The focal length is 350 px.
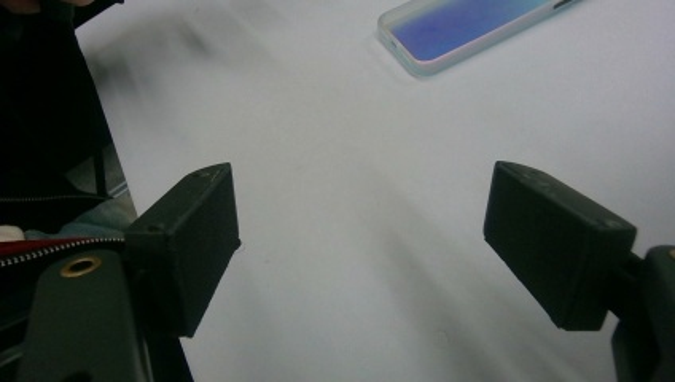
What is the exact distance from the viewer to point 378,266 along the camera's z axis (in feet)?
0.54

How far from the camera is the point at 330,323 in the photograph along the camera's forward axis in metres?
0.16

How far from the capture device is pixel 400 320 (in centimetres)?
14.9

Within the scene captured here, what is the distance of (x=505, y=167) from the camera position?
0.10 m

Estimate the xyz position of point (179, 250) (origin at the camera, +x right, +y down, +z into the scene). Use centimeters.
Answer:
(-3.1, 1.2, 6.8)

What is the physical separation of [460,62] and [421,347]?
177 mm

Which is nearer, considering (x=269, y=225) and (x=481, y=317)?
(x=481, y=317)

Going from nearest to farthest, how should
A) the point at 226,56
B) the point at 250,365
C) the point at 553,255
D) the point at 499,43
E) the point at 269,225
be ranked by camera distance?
the point at 553,255 < the point at 250,365 < the point at 269,225 < the point at 499,43 < the point at 226,56

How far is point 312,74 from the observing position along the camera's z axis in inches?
10.34

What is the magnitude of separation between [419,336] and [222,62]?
278mm

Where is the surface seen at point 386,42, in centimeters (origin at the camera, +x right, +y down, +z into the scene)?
(3.7, -11.2, 26.0)

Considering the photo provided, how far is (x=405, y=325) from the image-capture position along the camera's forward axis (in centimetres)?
14.7

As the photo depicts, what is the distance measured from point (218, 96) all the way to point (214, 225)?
225mm

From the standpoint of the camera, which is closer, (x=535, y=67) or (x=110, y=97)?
(x=535, y=67)

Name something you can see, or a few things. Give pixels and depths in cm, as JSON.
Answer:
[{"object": "phone case", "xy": [468, 27], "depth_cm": 24.0}]

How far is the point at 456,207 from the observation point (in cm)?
17.0

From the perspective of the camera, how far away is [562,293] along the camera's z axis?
0.251 ft

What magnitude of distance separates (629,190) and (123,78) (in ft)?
1.36
